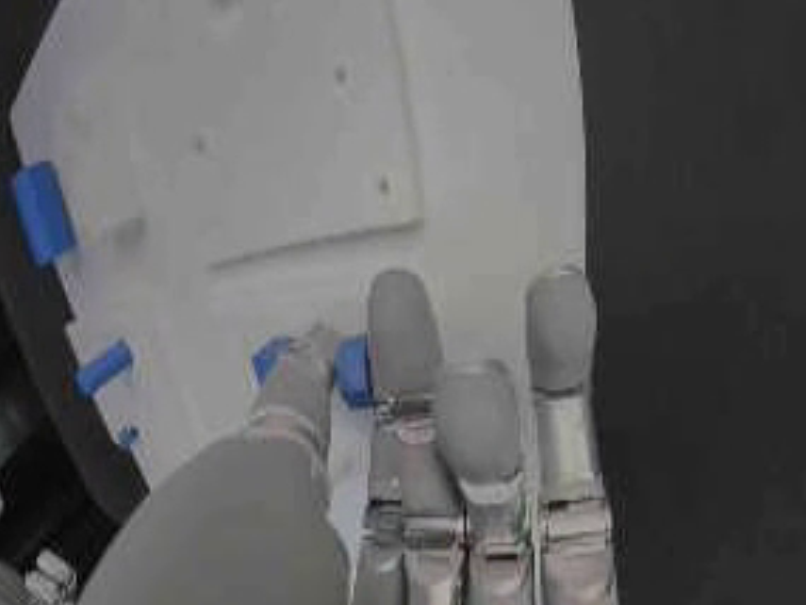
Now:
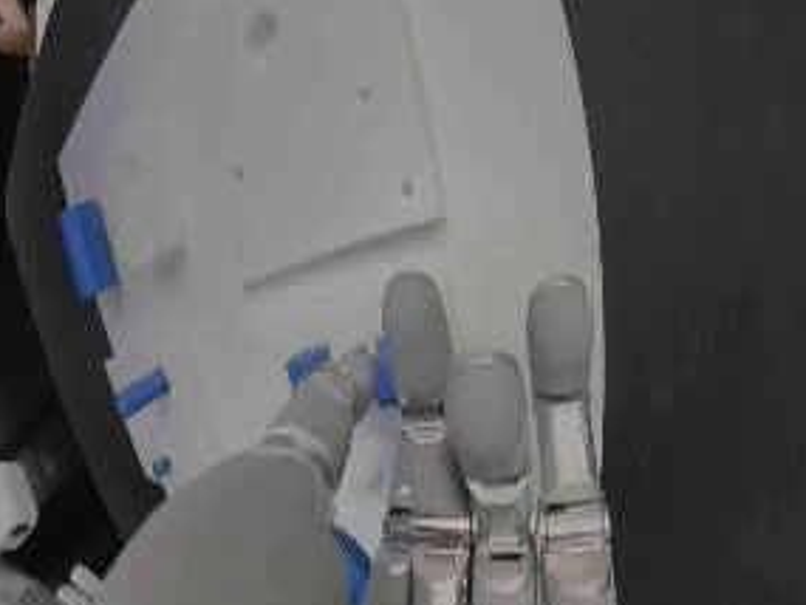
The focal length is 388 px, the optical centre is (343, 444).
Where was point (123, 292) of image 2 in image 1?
[81, 259]
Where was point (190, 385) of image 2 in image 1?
[157, 360]
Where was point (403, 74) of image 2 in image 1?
[387, 57]
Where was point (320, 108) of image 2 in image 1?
[293, 86]
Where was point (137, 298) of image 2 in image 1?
[96, 266]
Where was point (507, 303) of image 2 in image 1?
[487, 310]
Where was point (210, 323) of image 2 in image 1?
[174, 299]
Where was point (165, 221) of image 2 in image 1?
[124, 193]
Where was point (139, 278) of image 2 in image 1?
[99, 246]
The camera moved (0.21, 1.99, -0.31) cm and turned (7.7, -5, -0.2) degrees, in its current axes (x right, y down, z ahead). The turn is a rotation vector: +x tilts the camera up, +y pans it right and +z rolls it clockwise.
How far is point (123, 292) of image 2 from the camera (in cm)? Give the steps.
In image 1: (81, 259)
Lens distortion: too large to triangulate
Depth by eye ≈ 27.3 cm
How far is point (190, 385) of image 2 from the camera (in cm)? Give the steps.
In image 1: (157, 360)
Lens distortion: too large to triangulate
Depth by eye ≈ 24.3 cm
